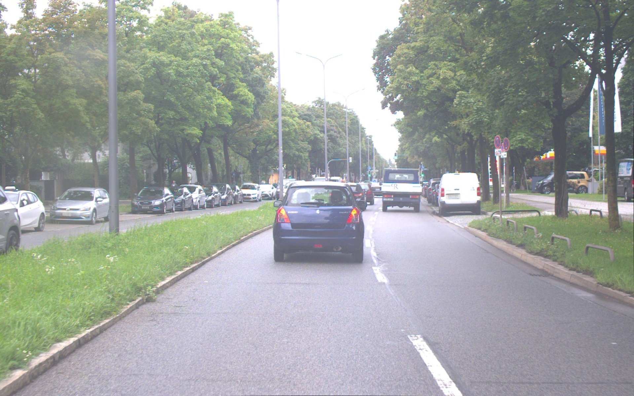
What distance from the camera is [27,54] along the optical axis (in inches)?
1768

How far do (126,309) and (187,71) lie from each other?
51.3 meters

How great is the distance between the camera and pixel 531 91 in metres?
34.4

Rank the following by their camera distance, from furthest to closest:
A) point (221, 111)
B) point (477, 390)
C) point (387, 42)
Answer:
point (221, 111), point (387, 42), point (477, 390)

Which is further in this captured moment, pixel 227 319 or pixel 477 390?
pixel 227 319

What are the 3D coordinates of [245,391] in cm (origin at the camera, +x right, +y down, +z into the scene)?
(-48, 137, 790)

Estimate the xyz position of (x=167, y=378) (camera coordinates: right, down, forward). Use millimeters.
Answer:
(-1092, 1360, 8392)

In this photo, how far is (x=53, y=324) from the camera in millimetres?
9461

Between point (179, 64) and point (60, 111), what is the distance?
47.4 ft

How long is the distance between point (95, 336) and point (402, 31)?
181ft

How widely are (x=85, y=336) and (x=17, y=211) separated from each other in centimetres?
1112

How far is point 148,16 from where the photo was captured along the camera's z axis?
6398 cm

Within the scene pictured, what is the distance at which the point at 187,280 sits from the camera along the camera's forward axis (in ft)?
53.4

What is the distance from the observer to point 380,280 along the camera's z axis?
655 inches

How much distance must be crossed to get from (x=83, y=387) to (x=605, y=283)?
32.2 ft

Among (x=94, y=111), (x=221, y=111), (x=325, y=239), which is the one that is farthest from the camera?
(x=221, y=111)

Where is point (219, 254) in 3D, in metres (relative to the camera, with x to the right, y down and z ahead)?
(-1.76, 1.12, 20.81)

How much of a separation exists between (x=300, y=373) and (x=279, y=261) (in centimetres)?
1124

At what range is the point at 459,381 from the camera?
8.38 meters

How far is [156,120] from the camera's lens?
5756 centimetres

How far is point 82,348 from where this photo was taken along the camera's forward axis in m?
9.78

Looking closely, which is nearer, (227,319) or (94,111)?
(227,319)

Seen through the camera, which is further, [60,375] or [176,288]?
[176,288]
